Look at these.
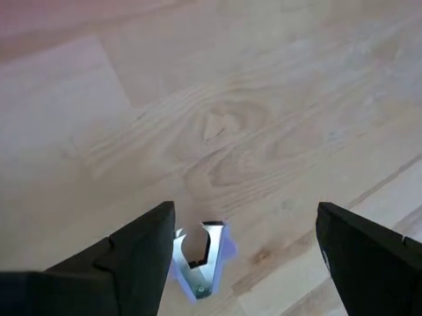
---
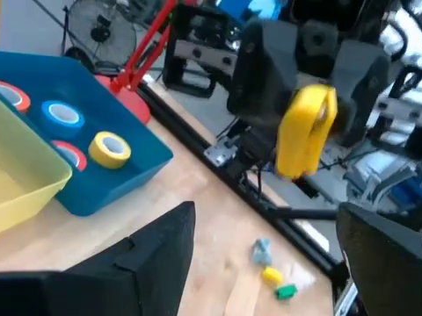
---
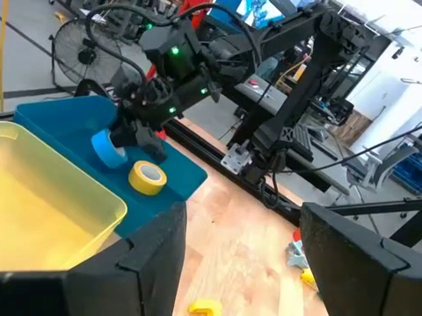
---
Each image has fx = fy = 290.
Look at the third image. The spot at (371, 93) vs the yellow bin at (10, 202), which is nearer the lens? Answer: the yellow bin at (10, 202)
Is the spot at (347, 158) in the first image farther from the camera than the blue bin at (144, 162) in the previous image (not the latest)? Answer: no
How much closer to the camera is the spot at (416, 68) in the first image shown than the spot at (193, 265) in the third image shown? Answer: 15.3 cm
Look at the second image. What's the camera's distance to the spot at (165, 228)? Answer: 8.2 cm
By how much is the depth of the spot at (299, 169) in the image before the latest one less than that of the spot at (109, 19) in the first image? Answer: 6.8 cm
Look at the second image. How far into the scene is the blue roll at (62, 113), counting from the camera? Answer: 46.4 cm
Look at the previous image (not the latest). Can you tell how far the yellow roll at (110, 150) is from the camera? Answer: 47.0 cm
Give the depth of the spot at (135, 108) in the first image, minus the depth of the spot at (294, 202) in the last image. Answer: -59.6 cm
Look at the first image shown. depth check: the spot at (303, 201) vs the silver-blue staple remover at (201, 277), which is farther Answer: the spot at (303, 201)
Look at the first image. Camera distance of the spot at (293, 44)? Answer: 21.1 cm
